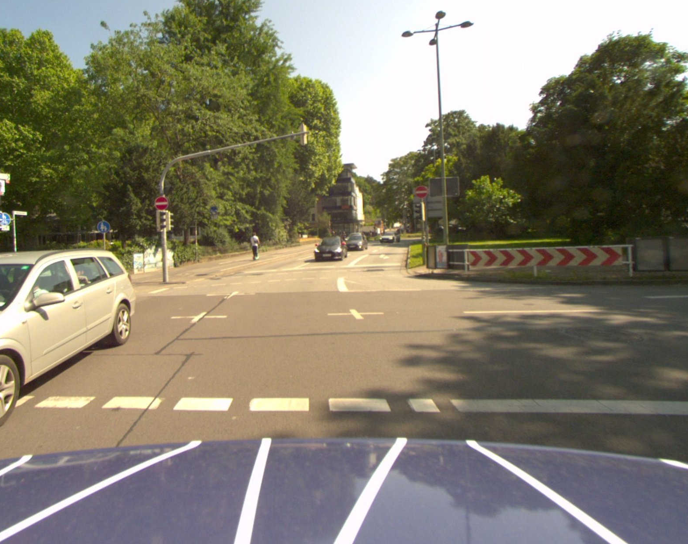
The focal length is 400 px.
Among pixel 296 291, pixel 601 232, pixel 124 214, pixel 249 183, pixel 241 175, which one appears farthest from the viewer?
pixel 249 183

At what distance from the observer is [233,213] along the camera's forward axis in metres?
31.1

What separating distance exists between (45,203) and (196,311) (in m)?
55.2

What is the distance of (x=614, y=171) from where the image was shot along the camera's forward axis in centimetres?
2301

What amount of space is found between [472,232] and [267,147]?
79.7 feet

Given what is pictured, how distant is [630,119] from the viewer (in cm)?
2255

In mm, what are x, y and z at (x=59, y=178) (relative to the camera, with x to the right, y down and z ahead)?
(-39571, -12873, 48121)

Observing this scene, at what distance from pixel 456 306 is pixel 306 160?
55.7 m

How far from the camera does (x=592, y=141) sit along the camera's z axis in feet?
77.7

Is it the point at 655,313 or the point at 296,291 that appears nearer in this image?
the point at 655,313

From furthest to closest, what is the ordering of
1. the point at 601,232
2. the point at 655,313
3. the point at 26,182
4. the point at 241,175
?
the point at 26,182 > the point at 241,175 > the point at 601,232 > the point at 655,313

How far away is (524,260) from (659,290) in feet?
10.2

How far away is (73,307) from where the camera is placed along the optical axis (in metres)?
4.25

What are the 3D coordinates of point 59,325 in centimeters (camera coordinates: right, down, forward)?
(-312, 60, 390)

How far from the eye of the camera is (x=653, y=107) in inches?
881

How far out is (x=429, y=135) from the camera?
6055 centimetres

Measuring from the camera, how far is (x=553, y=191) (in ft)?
75.7

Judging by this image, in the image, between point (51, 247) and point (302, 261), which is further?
point (51, 247)

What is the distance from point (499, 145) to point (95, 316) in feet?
150

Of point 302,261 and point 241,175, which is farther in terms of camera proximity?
point 241,175

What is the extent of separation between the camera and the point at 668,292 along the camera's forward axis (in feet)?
36.3

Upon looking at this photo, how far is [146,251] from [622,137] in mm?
24213

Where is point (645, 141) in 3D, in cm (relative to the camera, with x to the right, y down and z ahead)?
(1395, -637, 2189)
